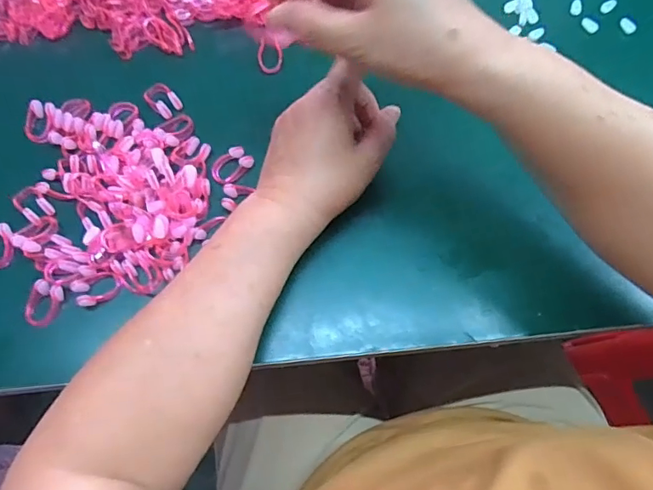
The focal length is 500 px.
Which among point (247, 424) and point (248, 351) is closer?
point (248, 351)

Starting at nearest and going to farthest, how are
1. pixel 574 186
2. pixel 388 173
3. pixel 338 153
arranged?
pixel 574 186
pixel 338 153
pixel 388 173

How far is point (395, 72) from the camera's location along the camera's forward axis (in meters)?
0.30

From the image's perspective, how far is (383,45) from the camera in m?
0.29

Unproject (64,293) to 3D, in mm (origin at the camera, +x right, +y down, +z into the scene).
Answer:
(-202, 37, 373)

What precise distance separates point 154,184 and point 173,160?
0.099 feet

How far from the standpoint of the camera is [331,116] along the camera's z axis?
359mm

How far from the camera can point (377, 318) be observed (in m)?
0.38

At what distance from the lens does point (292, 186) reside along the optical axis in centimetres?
35.6

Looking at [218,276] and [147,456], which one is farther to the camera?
[218,276]

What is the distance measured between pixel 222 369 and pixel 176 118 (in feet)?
0.78

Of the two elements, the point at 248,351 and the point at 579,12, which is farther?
the point at 579,12

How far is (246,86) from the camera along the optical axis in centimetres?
47.2

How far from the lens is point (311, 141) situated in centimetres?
36.0

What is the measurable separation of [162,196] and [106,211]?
0.05m

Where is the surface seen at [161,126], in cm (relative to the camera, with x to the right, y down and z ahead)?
(-14.3, -10.2, 43.2)

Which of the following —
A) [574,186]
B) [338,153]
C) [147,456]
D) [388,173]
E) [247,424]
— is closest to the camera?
[147,456]

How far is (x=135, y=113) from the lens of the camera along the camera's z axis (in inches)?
17.34

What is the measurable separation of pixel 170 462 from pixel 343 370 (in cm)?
29.4

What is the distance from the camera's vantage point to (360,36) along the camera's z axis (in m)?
0.29

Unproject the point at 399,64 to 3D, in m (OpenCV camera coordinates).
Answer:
(0.041, -0.103, 0.295)

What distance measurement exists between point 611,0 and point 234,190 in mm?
410

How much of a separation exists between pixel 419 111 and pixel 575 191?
0.483ft
